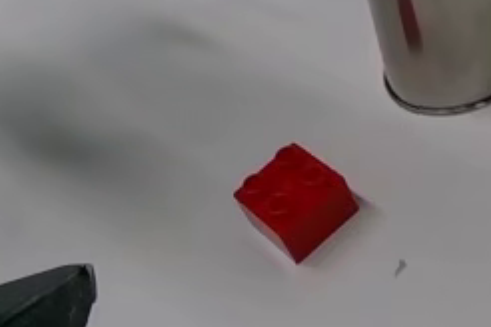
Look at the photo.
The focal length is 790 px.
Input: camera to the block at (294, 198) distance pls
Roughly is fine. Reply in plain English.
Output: From where the picture was taken, the block at (294, 198) is about 0.27 metres away.
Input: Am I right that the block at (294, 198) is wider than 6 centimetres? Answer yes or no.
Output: no
